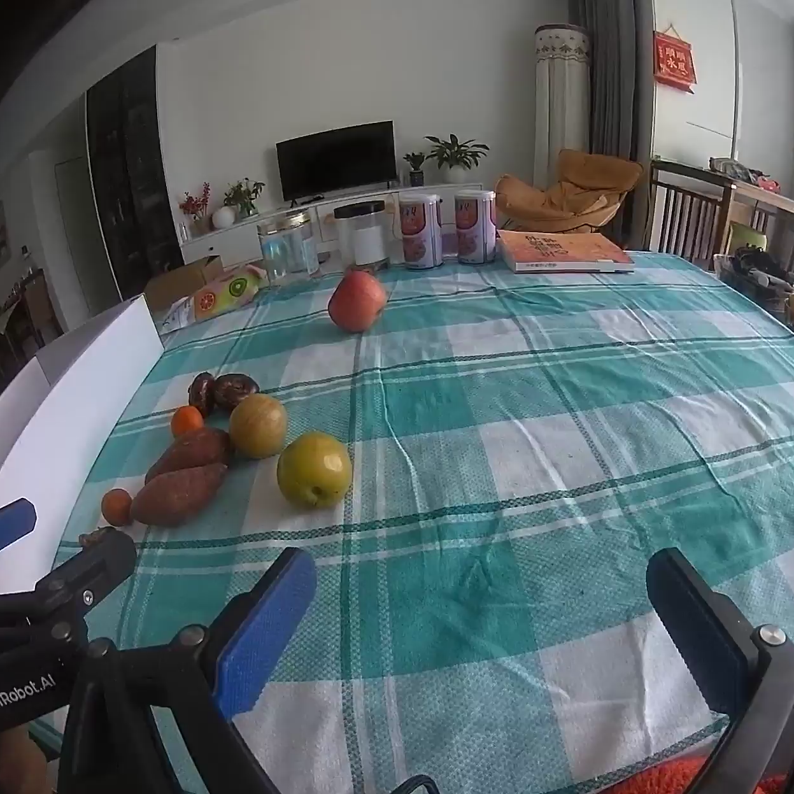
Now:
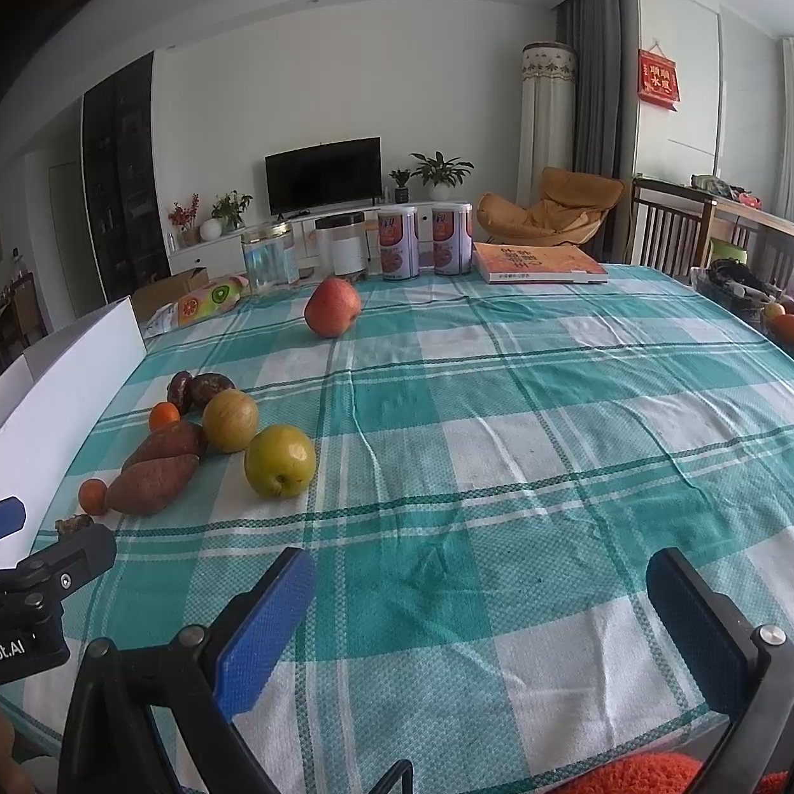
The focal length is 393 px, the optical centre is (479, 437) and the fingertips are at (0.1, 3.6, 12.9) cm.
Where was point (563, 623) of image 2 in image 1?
[606, 635]
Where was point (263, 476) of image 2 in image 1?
[297, 487]
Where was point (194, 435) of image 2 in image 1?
[221, 442]
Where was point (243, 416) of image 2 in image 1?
[272, 421]
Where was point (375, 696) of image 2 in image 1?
[425, 713]
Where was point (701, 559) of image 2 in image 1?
[736, 568]
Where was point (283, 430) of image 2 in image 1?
[317, 440]
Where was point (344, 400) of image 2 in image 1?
[375, 401]
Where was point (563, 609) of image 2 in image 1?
[605, 621]
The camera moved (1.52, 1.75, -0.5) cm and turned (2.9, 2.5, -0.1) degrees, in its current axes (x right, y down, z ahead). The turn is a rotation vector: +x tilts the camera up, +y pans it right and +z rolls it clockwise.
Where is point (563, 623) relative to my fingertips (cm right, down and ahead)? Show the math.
Match in image 1: (606, 635)
Lens distortion: too large to triangulate
Estimated depth ~ 18.0 cm
Right of the camera ~ 4.3 cm
Down from the camera ~ 9.4 cm
From the fingertips = (right, down, depth) - fingertips = (4.3, 9.4, 18.0) - (0.1, 3.6, 12.9) = (4.2, 5.8, 5.1) cm
Would the fingertips close on that exact spot? no
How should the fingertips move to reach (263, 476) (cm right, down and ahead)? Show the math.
Match in image 1: (297, 487)
Lens distortion: large, but it has little effect on this depth
With the camera's turn undone = (297, 487) rotated by (-2.9, -2.5, 0.1) degrees = (274, 508)
Disparity in y = 508 - 476 = 32 px
Pixels from centre = 508 - 437 = 71 px
Depth = (focal length * move down - pixels from centre * move ahead) / disparity = (393 * 1.75 - 71 * (-0.5)) / 32 = (687.75 - (-35.5)) / 32 = 723.25 / 32 = 22.6 cm
Right of the camera ~ -14.0 cm
Down from the camera ~ 2.5 cm
From the fingertips = (right, down, depth) - fingertips = (-14.0, 2.5, 22.6) - (0.1, 3.6, 12.9) = (-14.1, -1.1, 9.7) cm
Would the fingertips close on that exact spot? no
